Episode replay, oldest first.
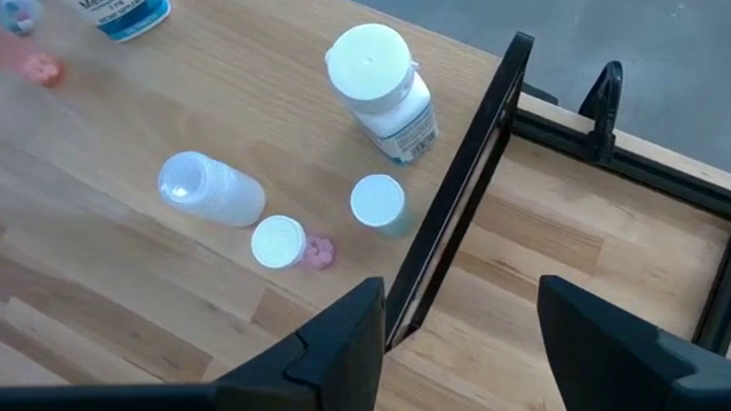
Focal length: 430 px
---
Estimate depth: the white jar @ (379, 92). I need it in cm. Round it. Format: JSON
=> {"result_cm": 20}
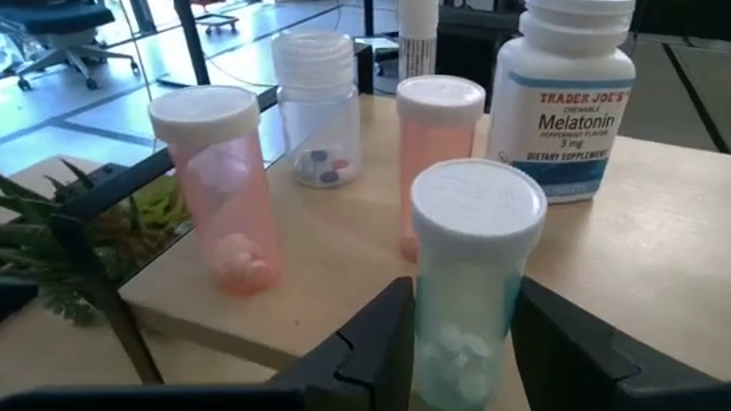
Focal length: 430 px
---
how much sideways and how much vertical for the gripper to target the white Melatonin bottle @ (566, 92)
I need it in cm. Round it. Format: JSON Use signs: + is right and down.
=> {"right_cm": 4, "down_cm": -4}
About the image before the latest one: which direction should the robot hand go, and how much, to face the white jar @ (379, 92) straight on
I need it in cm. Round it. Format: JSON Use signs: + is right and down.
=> {"right_cm": -3, "down_cm": -4}
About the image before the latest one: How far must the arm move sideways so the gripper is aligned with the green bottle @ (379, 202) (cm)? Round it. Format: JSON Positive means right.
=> {"right_cm": -3}
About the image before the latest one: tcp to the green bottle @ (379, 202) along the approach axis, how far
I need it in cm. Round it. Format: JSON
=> {"result_cm": 11}
